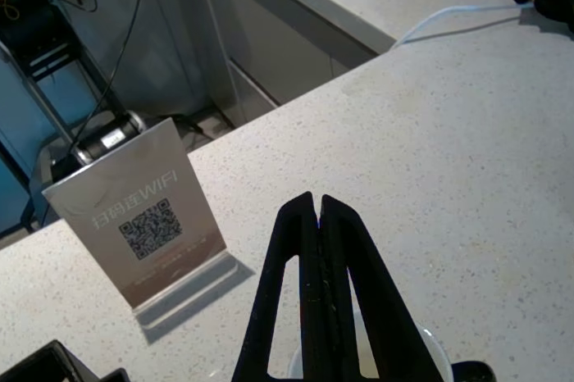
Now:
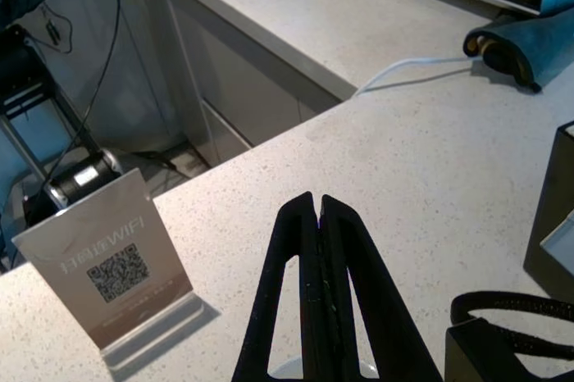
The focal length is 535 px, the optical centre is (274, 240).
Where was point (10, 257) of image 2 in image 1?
[39, 220]
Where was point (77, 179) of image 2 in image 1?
[104, 142]
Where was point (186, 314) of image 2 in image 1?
[220, 273]
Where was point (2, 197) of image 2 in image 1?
[31, 161]
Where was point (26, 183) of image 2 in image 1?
[54, 147]
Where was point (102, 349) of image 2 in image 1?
[134, 308]
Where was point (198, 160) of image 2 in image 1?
[224, 123]
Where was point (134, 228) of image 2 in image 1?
[167, 182]
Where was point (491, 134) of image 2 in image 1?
[542, 87]
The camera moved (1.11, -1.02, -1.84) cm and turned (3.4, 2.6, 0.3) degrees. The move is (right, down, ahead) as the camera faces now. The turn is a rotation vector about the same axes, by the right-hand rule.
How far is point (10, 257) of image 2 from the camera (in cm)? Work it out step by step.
In image 1: (39, 220)
Lens distortion: small
With the camera's turn undone = (39, 220) rotated by (-3.4, -2.6, -0.3) degrees = (10, 253)
Shift in y = 253 - 257 = -4 px, too small to triangulate
Estimated depth ≈ 146.8 cm
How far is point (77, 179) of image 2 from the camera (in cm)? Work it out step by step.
In image 1: (104, 142)
Lens distortion: small
With the camera's turn undone = (104, 142) rotated by (-3.4, -2.6, -0.3) degrees = (78, 174)
Shift in y = 174 - 179 = -5 px, too small to triangulate
Estimated depth ≈ 126.3 cm
